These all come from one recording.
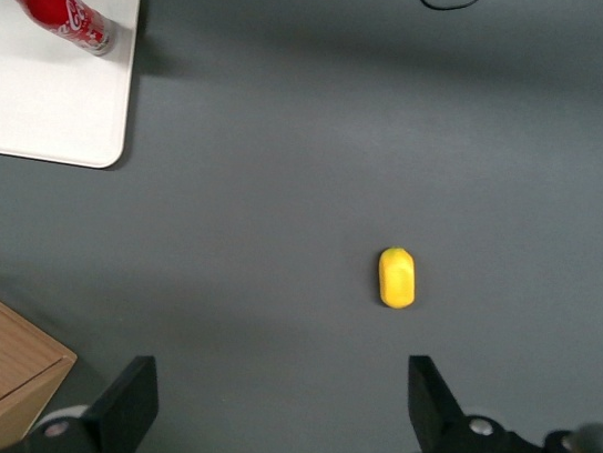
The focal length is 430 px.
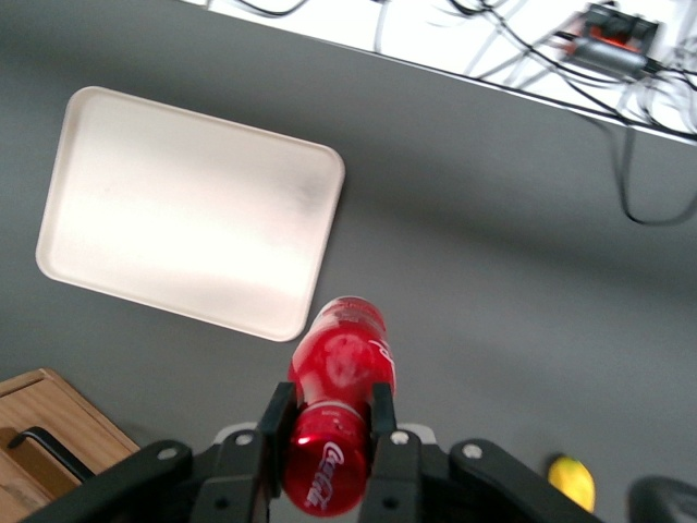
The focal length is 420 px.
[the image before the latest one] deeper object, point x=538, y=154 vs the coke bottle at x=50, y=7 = point x=538, y=154
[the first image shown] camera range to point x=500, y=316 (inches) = 24
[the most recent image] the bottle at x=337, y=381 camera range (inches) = 6
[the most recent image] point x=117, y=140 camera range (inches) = 22
